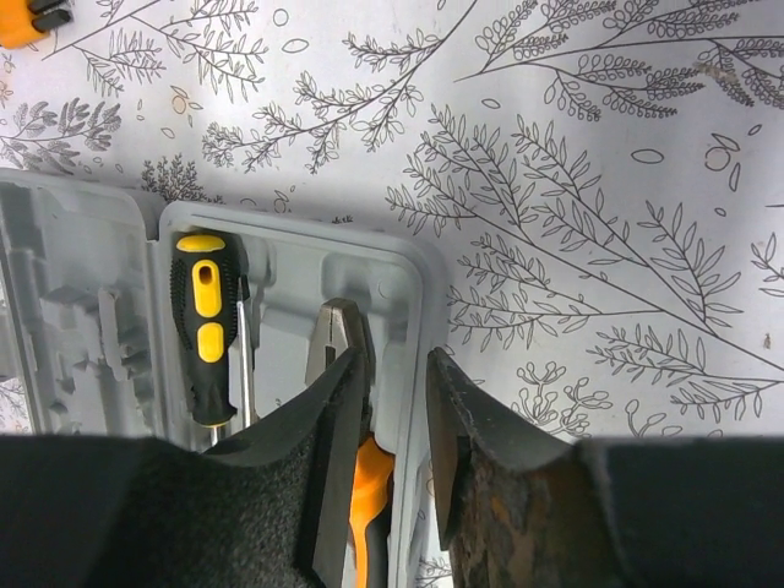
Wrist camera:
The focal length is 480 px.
Q: If I poke the black-and-yellow screwdriver at (x=205, y=262) on its left side, will it slide toward the centre of the photo?
A: Yes.
Q: Which side of centre, left or right, is the only one the black-and-yellow screwdriver at (x=205, y=262) is absent from?
A: Right.
